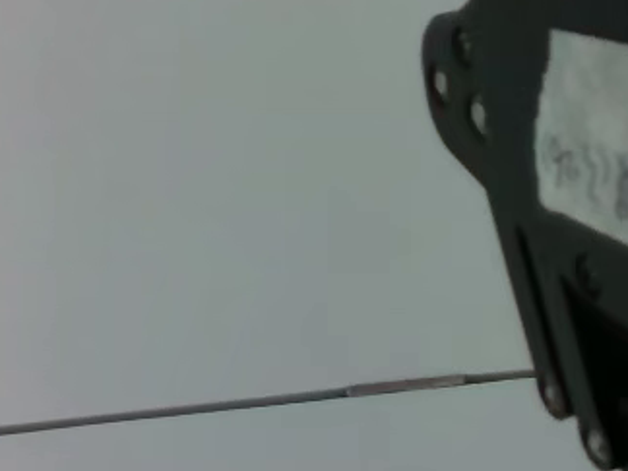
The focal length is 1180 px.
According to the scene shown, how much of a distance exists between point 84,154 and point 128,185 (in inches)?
0.91

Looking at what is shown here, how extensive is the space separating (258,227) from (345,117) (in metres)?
0.061

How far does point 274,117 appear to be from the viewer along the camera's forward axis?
50.0 cm

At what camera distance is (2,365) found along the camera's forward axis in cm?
46.5

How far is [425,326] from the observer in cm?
48.0

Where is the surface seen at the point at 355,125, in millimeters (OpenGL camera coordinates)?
(18, 47, -501)

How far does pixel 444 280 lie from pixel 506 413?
0.059m

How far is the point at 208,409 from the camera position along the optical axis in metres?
0.468

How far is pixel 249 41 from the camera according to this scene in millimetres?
505

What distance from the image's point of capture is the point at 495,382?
47.6 centimetres

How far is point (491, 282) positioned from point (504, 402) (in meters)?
0.049

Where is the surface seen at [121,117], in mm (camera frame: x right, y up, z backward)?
(-81, 50, -495)

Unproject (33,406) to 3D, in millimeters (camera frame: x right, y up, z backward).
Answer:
(-111, -68, -462)

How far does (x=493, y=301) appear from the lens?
485 mm

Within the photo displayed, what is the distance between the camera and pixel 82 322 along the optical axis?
18.55 inches

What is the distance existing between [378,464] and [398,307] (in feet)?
0.209

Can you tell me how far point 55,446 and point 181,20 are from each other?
0.186 metres

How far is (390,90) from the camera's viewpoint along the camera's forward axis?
50.5 centimetres
